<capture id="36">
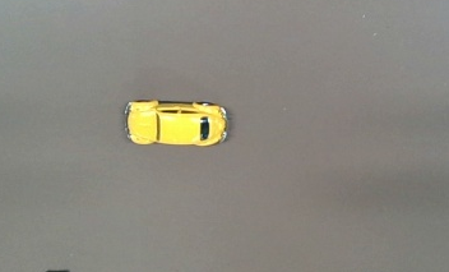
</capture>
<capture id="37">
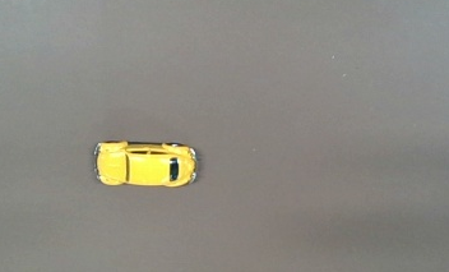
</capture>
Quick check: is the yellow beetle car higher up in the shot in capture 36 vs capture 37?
yes
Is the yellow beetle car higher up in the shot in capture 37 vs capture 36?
no
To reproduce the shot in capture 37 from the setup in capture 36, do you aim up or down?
up
